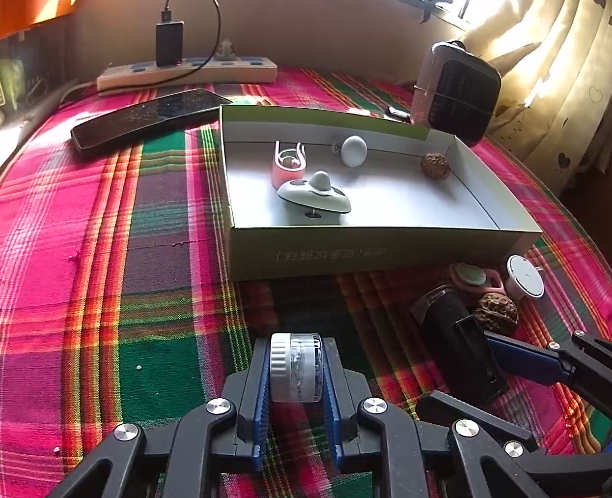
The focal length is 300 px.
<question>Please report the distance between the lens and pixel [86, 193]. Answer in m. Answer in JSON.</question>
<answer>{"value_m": 0.171}</answer>
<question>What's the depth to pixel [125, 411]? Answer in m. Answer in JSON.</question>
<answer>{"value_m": 0.093}</answer>
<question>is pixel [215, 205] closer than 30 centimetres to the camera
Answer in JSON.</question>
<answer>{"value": true}</answer>
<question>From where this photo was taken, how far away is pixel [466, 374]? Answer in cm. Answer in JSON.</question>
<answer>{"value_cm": 12.1}</answer>
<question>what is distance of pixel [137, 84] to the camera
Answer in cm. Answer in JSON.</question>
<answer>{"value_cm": 31.5}</answer>
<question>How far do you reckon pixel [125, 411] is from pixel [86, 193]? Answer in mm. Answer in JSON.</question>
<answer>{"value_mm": 155}</answer>
